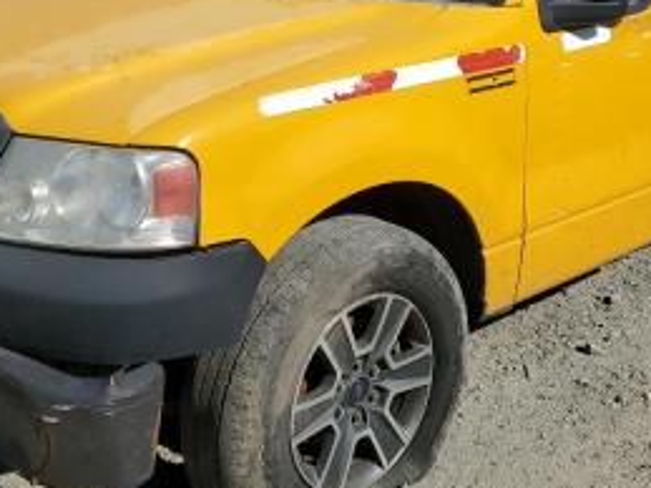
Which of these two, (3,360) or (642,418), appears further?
(642,418)

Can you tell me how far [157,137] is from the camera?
2980mm

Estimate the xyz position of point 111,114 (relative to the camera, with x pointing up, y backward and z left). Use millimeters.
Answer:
(296, -3031, 488)

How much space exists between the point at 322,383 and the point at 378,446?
0.31 meters

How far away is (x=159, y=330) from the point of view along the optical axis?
9.76 feet

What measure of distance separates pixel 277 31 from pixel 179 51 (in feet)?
0.97

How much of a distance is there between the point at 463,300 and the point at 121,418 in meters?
1.22

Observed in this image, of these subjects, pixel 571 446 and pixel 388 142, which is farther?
pixel 571 446

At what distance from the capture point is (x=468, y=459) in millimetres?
4079

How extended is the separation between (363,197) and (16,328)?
3.44 feet

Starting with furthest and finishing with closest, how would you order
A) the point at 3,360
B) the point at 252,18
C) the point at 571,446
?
the point at 571,446, the point at 252,18, the point at 3,360

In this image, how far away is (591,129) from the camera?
414 centimetres

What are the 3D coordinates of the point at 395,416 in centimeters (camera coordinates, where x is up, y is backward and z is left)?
(-47, -375, -20)

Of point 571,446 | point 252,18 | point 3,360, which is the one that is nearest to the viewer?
point 3,360

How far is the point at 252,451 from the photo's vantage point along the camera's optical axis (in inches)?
130

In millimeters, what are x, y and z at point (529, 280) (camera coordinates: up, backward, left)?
(-110, -4121, -629)

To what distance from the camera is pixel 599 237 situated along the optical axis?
4369 mm

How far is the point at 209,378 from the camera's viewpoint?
3188 mm

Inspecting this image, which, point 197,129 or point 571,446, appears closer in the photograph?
point 197,129

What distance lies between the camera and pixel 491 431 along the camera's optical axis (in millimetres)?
4268

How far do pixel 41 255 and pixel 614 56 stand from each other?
6.65 ft

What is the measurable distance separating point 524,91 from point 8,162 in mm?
1546

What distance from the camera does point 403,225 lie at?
12.6 ft
